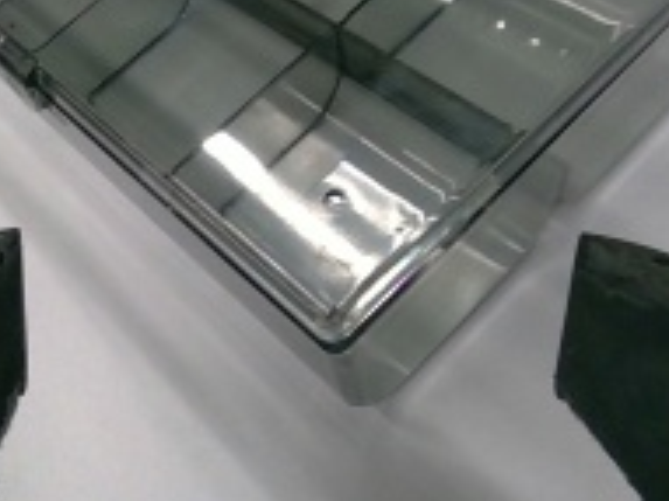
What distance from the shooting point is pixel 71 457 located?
0.164 metres

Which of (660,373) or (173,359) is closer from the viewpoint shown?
(660,373)

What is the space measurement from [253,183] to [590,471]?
0.096m

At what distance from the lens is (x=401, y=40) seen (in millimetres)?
204

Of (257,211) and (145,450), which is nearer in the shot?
(145,450)

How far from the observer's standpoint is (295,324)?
125 millimetres

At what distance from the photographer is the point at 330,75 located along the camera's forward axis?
201 mm

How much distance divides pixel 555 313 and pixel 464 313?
0.019 meters

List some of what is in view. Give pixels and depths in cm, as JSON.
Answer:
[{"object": "box", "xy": [316, 43], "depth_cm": 19.9}]

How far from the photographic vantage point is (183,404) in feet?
0.548

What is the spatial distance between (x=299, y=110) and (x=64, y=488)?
10.8 cm

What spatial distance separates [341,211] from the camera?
0.600ft

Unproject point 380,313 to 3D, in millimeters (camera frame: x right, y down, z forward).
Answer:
(7, 10, 123)

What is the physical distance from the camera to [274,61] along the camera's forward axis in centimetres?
20.7

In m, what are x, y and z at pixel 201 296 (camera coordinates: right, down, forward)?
(-0.032, 0.011, 0.179)

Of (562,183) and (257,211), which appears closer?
(562,183)

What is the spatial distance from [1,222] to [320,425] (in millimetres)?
103

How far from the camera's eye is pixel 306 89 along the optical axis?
20.0cm
